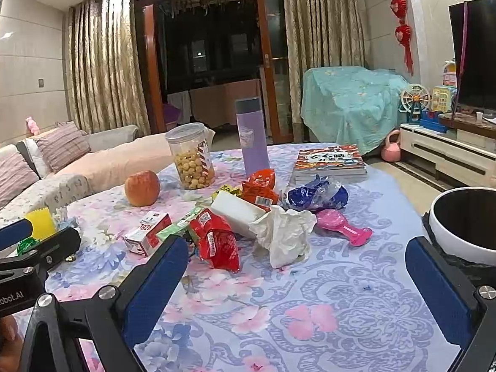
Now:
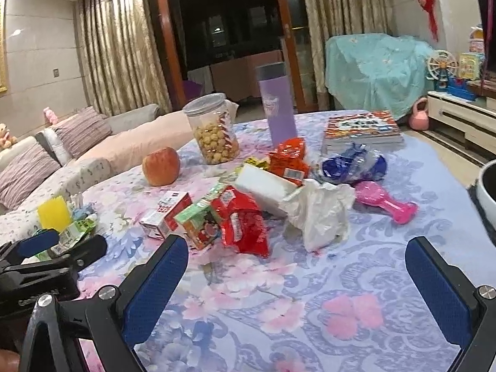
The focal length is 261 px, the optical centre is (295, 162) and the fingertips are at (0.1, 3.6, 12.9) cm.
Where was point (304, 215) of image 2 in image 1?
[271, 237]
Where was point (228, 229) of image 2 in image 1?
[204, 246]
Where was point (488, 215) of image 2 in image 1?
[437, 238]
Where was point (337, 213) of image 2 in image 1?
[299, 235]
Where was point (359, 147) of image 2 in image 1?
[323, 179]
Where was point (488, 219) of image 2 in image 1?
[437, 242]
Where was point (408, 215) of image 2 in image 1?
[364, 239]
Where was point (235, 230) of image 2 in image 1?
[211, 246]
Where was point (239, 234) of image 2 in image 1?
[214, 251]
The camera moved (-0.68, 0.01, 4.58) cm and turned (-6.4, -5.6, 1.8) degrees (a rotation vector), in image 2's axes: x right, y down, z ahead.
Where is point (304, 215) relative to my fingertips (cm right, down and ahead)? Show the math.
Match in image 1: (271, 237)
Lens distortion: small
Corrected for the turn = (271, 237) rotated by (6.4, 5.6, -1.8) degrees = (299, 206)
Parallax in y = 206 − 215 = -9 px, too small to triangulate
Depth ≈ 28.7 cm
Right of the camera = (x − centre x) × depth ÷ focal length = (304 − 295) × 28.7 ÷ 261 = 1.0 cm
Down from the camera = (y − centre y) × depth ÷ focal length = (215 − 162) × 28.7 ÷ 261 = 5.8 cm
Offset = (right, down, depth) − fingertips = (1.0, 5.8, 28.7) − (0.1, 3.6, 12.9) = (0.9, 2.2, 15.8) cm
Would closing now pinch that exact spot? no
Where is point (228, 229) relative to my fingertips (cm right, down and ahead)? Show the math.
Match in image 1: (204, 246)
Lens distortion: too large to triangulate
Depth ≈ 27.5 cm
Right of the camera ≈ -7.4 cm
Down from the camera ≈ 7.4 cm
Offset = (right, down, depth) − fingertips = (-7.4, 7.4, 27.5) − (0.1, 3.6, 12.9) = (-7.5, 3.8, 14.6) cm
Would closing now pinch that exact spot? no
